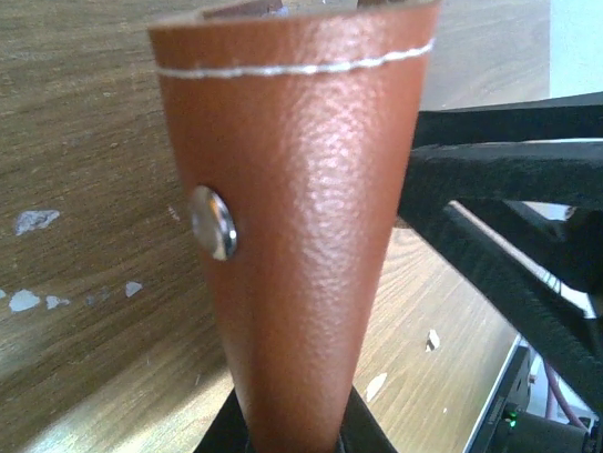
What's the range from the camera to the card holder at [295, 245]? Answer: That's 38 millimeters.
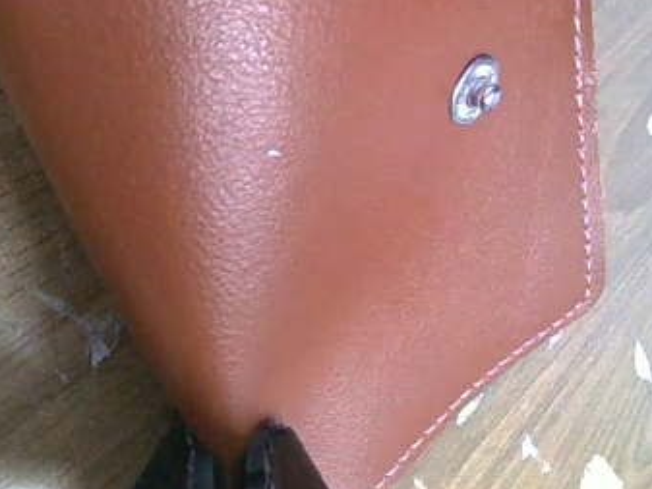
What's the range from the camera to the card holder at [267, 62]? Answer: That's 73 millimeters.
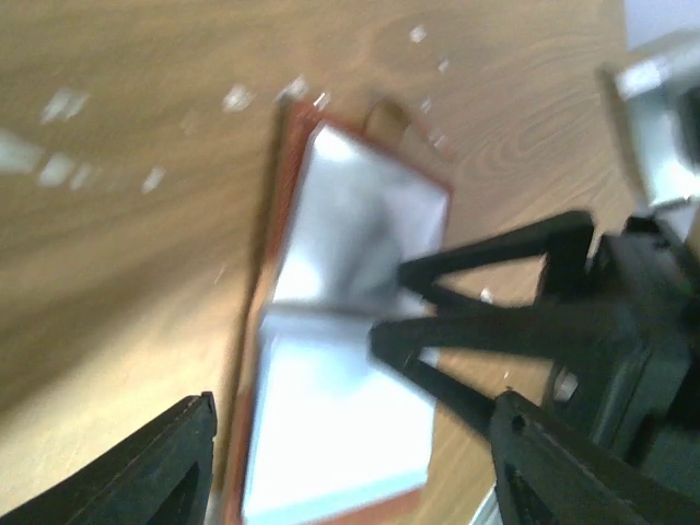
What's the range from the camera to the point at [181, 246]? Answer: That's 127 millimeters.
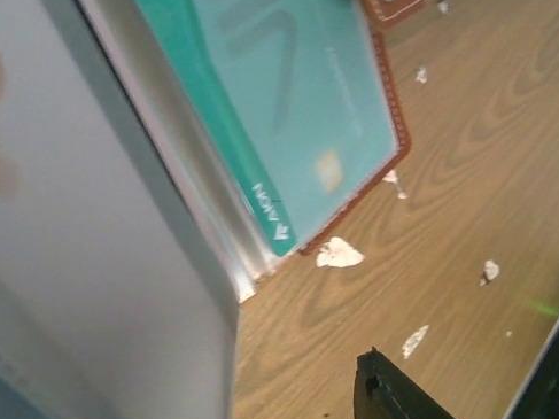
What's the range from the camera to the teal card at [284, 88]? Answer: That's 108 millimeters.
